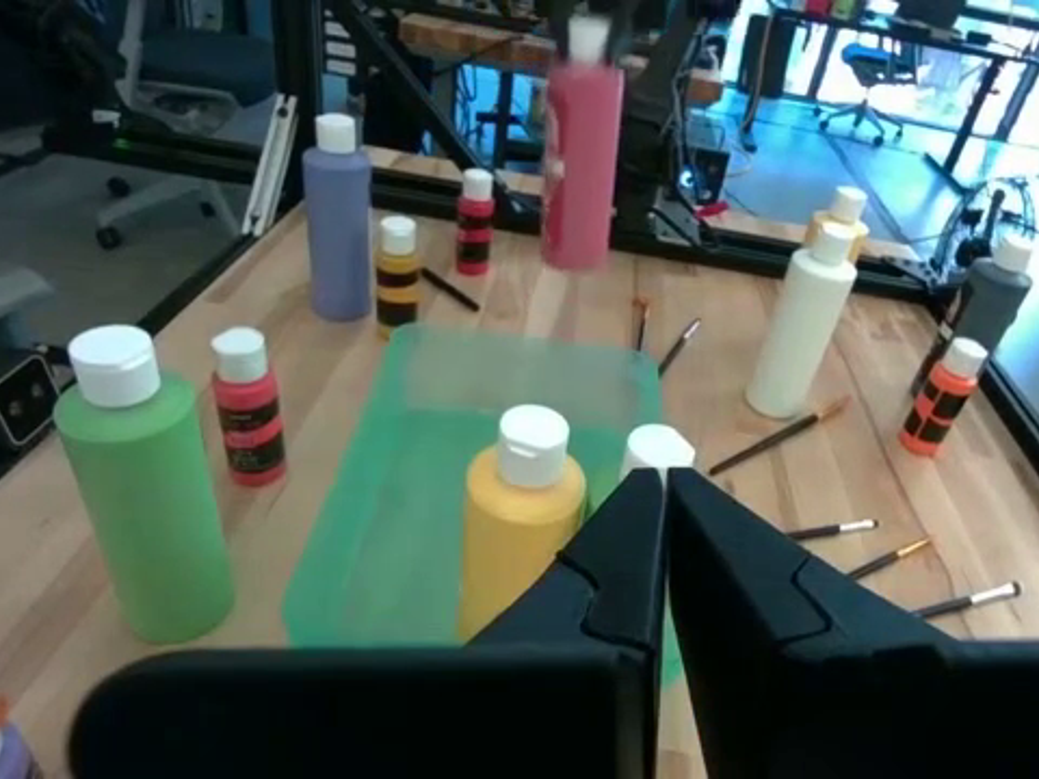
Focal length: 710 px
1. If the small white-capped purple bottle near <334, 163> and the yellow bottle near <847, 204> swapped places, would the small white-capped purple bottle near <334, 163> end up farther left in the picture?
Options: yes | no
no
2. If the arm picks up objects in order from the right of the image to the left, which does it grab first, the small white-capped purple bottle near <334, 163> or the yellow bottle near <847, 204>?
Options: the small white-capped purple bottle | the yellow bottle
the yellow bottle
